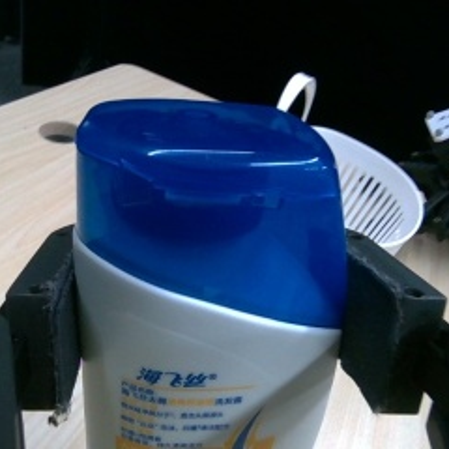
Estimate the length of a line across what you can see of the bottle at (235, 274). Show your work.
True span ≈ 5.1 cm
Edge pixels: (77, 274), (345, 274)
Span in the image = 345 - 77 = 268 px
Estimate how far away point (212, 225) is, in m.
0.066
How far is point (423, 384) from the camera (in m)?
0.072
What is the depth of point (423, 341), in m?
0.071
